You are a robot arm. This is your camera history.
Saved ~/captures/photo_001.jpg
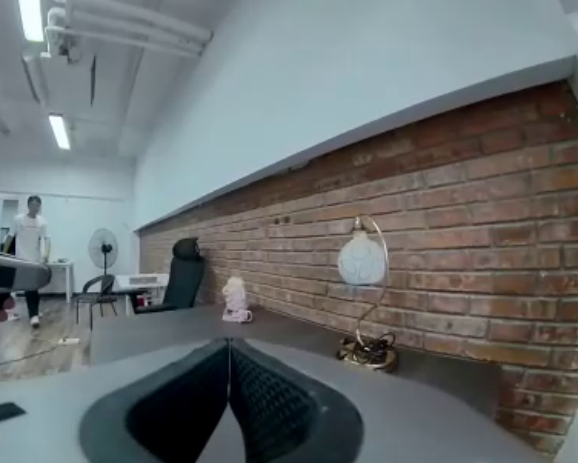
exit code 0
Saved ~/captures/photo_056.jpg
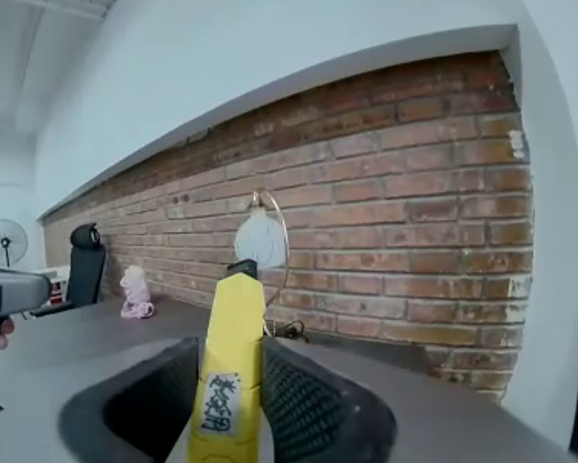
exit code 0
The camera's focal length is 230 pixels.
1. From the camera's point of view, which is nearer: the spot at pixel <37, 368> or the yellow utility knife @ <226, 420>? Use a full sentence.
Between the spot at pixel <37, 368> and the yellow utility knife @ <226, 420>, the one more in the foreground is the yellow utility knife @ <226, 420>.
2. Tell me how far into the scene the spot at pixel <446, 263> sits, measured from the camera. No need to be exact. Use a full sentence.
Relative to the camera, the spot at pixel <446, 263> sits at a depth of 0.5m.
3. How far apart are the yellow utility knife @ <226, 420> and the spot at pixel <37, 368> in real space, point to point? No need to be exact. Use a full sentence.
As the crow flies, the yellow utility knife @ <226, 420> to the spot at pixel <37, 368> is 0.7m.
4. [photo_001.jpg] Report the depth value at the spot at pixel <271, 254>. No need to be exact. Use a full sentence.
Looking through the camera, the spot at pixel <271, 254> is about 1.2m away.
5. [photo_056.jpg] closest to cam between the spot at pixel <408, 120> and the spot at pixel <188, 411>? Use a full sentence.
Looking at the spot at pixel <408, 120> and the spot at pixel <188, 411>, what sits nearer the lens is the spot at pixel <188, 411>.
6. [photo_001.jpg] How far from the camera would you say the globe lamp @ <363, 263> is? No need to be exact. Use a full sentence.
Relative to the camera, the globe lamp @ <363, 263> sits at a depth of 0.6m.
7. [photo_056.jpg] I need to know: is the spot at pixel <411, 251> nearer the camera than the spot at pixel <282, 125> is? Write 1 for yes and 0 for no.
1
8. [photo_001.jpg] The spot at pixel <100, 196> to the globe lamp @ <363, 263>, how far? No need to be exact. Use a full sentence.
As the crow flies, the spot at pixel <100, 196> to the globe lamp @ <363, 263> is 4.9m.
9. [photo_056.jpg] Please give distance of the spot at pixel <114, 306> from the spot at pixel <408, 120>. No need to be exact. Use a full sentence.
The direct distance between the spot at pixel <114, 306> and the spot at pixel <408, 120> works out to 1.2m.
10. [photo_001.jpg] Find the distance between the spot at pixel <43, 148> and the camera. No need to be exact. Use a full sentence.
From where the picture was taken, the spot at pixel <43, 148> is about 2.8m away.
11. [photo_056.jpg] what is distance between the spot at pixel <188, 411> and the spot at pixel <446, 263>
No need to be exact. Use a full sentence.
The spot at pixel <446, 263> lies at a distance from the spot at pixel <188, 411> of about 0.6m.
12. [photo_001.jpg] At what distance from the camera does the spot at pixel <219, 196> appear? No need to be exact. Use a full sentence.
From where the picture was taken, the spot at pixel <219, 196> is about 1.6m away.
